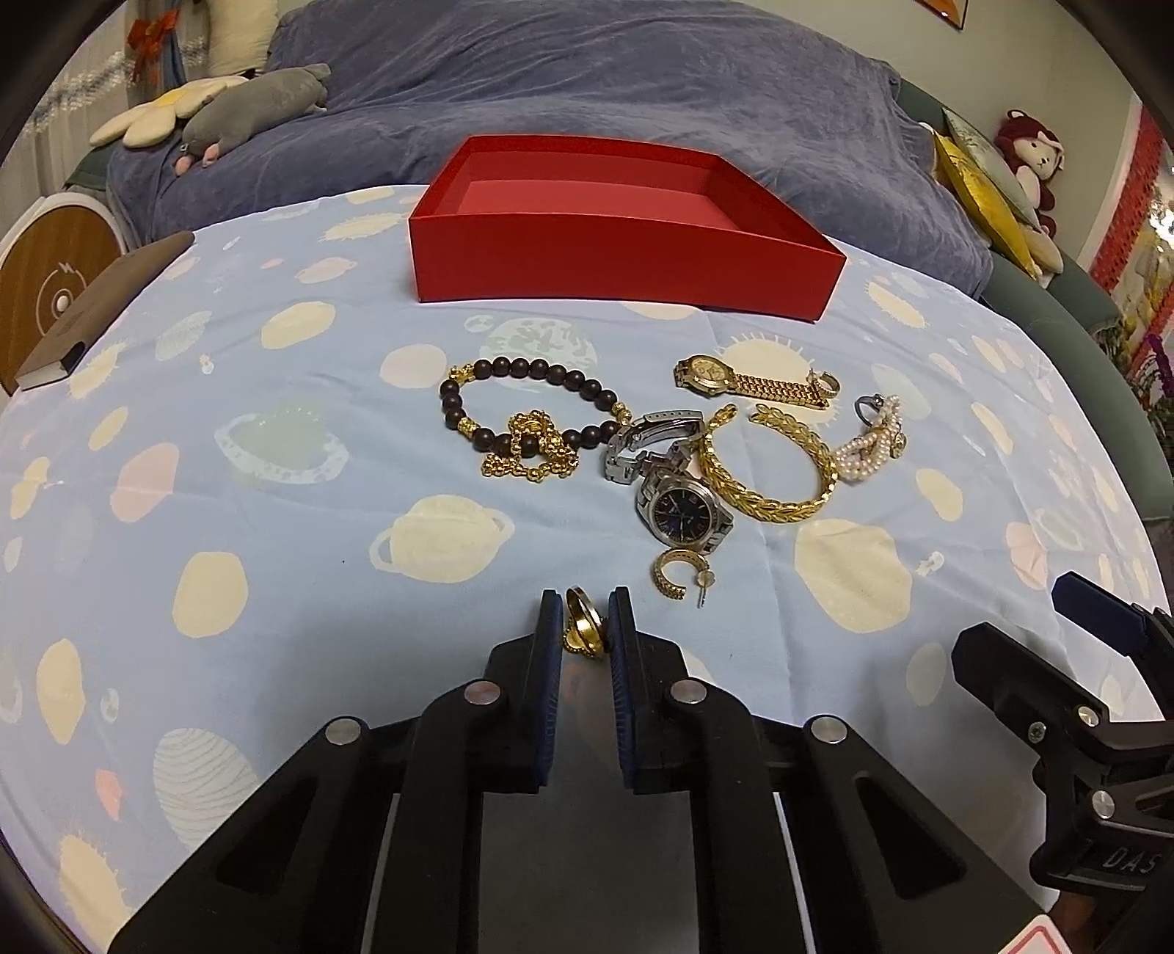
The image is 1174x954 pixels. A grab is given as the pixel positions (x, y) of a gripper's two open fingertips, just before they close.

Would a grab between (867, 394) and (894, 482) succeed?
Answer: No

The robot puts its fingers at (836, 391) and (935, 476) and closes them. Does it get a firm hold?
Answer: Yes

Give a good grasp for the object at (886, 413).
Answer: [[841, 392], [919, 480]]

